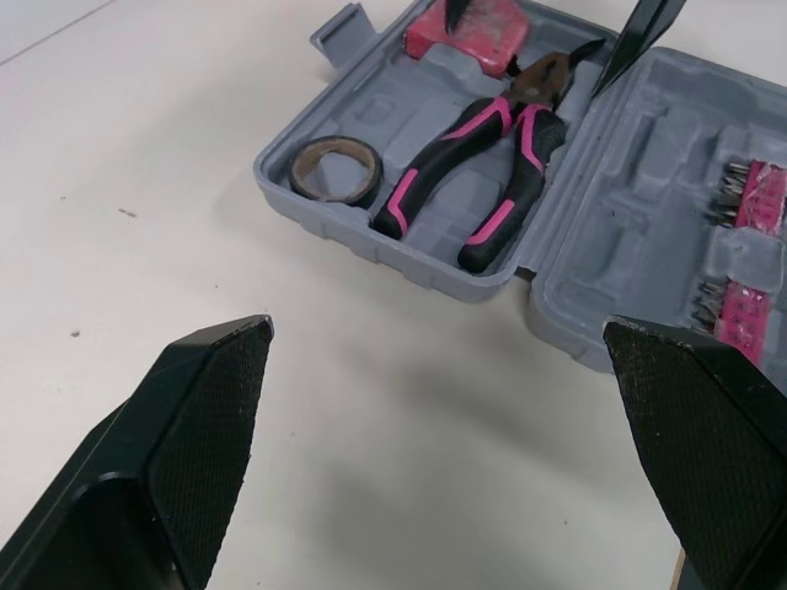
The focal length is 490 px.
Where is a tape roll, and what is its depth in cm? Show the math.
Pixel: (362, 153)
Edge pixels: (290, 163), (381, 175)
Size in the image = sqrt((381 - 290)**2 + (175 - 163)**2) = 92 px
Actual size ~ 4.2 cm
Depth = focal length * actual size / size in the image = 490 * 4.2 / 92 = 22.4 cm
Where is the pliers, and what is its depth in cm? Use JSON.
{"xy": [525, 107], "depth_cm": 23.8}
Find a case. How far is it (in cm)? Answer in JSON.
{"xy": [619, 240], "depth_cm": 21.1}
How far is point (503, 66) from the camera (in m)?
0.265
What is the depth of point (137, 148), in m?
0.247
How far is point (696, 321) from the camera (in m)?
0.193
